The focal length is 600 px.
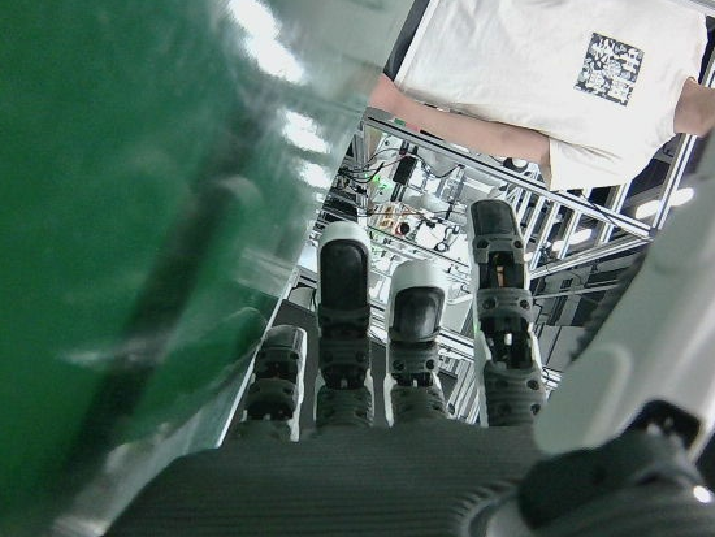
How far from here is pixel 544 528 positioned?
8.2cm

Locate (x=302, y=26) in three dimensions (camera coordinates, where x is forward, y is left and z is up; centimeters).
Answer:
(12.6, 1.1, 5.0)

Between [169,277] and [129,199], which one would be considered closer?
[129,199]

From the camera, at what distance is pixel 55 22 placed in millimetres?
73

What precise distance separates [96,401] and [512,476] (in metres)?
0.080

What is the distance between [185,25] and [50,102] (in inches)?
0.90

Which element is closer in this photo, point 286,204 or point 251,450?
point 251,450

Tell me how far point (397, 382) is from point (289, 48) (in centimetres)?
12.8

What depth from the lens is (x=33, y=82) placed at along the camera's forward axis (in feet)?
0.242

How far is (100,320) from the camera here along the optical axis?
99mm

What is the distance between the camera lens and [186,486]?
12.2cm

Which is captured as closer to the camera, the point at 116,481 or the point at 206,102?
the point at 206,102

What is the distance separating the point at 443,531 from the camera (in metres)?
0.102

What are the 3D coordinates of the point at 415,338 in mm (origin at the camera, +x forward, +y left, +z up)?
(220, -21, -26)

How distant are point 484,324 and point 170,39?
13.7 cm

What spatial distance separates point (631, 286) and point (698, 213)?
16 millimetres

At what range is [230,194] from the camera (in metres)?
0.129

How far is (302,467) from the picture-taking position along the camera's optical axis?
0.412 feet

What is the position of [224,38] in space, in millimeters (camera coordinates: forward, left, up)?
(97, 21, 37)

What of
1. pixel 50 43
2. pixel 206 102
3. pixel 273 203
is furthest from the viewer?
pixel 273 203

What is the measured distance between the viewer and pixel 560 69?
1311mm

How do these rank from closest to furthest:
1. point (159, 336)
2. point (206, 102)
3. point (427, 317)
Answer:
point (206, 102) → point (159, 336) → point (427, 317)

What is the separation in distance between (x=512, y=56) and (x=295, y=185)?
125.9 centimetres
